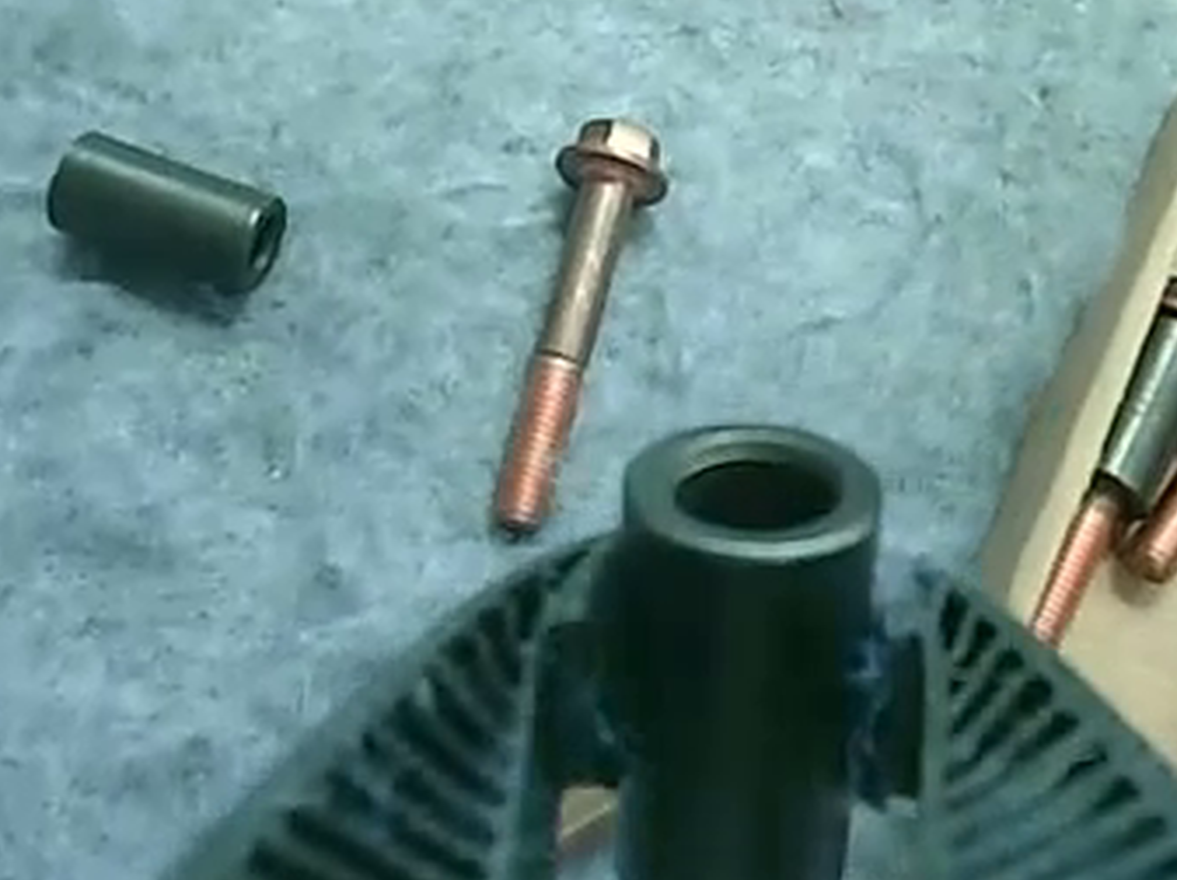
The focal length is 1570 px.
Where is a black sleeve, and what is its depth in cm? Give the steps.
Pixel: (756, 759)
Edges: (595, 684), (874, 684)
Size in the image = 874 - 595 = 279 px
Real size ≈ 2.0 cm
Depth = focal length × real size / size in the image = 1570 × 2.0 / 279 = 11.3 cm
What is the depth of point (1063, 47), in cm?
33.0
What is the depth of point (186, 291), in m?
0.28
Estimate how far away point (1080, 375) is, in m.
0.26
